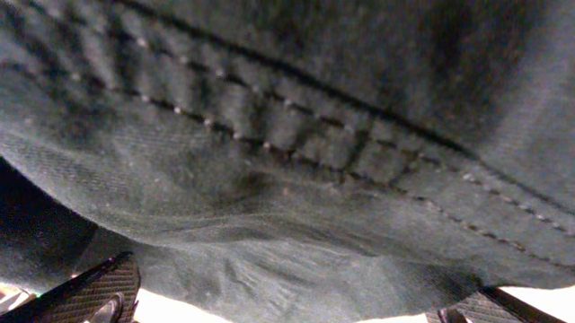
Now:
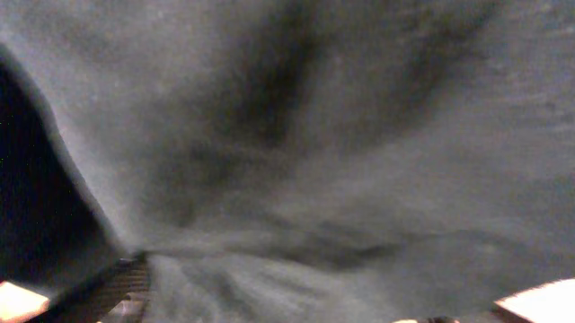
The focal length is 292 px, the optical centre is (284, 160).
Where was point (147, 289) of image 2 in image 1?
on the gripper
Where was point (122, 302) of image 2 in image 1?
on the gripper
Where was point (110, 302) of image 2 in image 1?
on the gripper
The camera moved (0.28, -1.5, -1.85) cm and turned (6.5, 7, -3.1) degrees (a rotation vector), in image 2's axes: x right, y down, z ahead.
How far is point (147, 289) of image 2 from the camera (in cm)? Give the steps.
Same point in image 1: it moves with the camera, so can't triangulate
Estimated depth ≈ 8.8 cm
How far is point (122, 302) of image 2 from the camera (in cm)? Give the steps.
Same point in image 1: it moves with the camera, so can't triangulate
Estimated depth ≈ 7.4 cm
